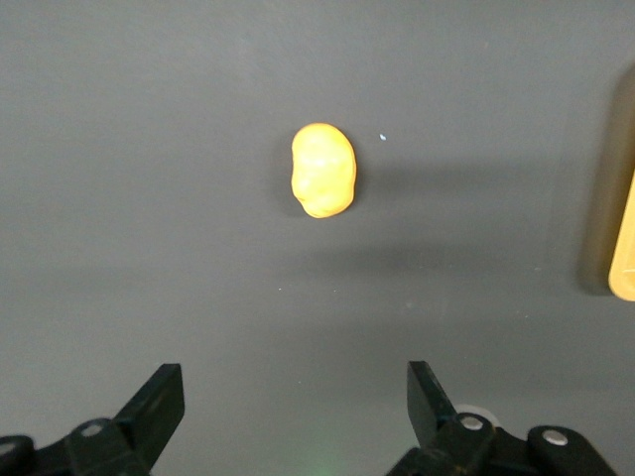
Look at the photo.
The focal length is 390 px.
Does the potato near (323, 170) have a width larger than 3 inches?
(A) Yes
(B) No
B
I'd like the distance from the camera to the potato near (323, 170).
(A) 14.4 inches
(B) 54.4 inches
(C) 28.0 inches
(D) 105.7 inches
A
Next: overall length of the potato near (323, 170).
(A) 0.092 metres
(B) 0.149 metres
A
